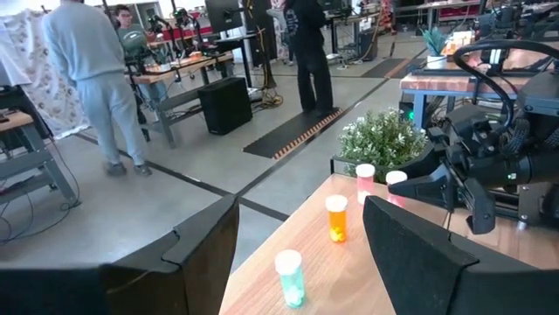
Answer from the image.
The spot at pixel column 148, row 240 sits 191.1 centimeters from the camera.
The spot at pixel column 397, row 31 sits 565.5 centimeters from the camera.
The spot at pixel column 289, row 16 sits 299.4 centimeters from the camera.
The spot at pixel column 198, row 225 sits 7.7 centimeters from the camera.
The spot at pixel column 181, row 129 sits 376.0 centimeters from the camera.
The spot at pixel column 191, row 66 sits 307.7 centimeters from the camera.
